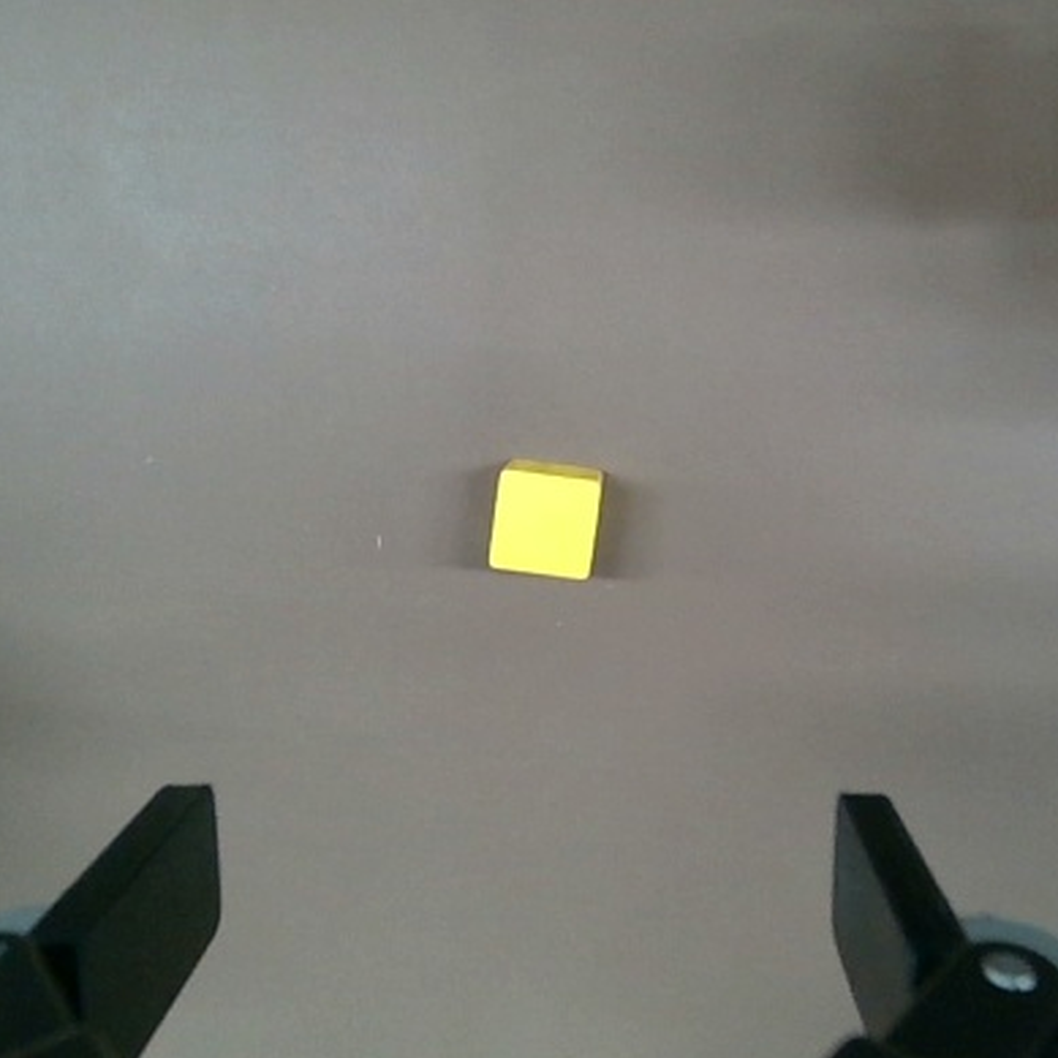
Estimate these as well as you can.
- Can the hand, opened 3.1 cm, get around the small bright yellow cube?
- Nope
